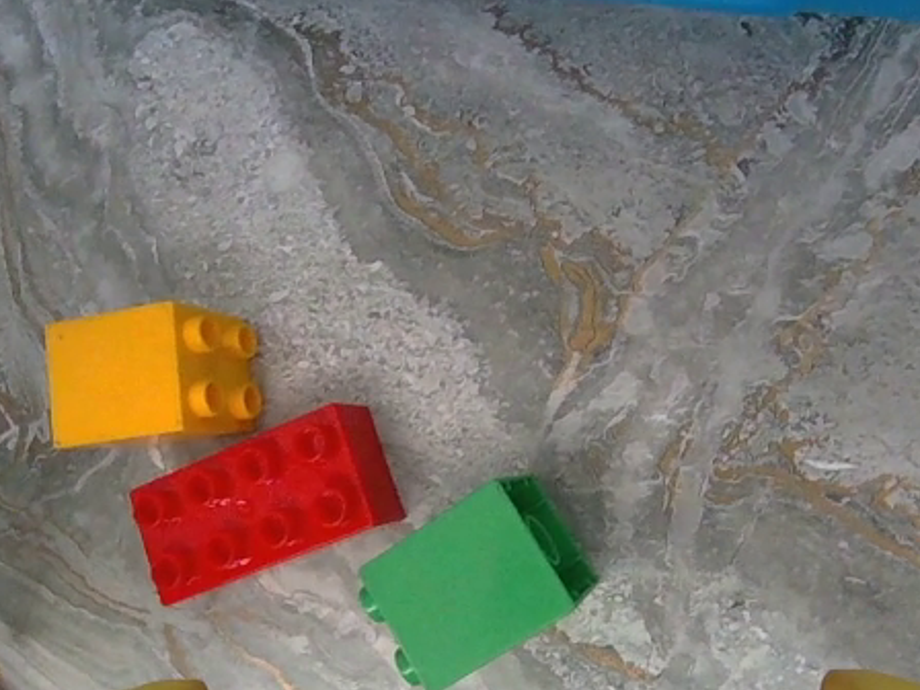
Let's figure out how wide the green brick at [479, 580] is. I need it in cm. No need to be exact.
~3 centimetres
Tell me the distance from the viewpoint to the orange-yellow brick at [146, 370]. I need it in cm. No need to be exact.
~19 centimetres
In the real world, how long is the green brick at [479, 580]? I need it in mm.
~46 millimetres
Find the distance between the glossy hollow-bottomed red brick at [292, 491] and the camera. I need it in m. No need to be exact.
~0.20 metres
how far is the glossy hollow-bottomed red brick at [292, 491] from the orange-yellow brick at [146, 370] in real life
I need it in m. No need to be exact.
~0.05 metres
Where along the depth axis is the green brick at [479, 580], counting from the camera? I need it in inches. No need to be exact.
~7 inches
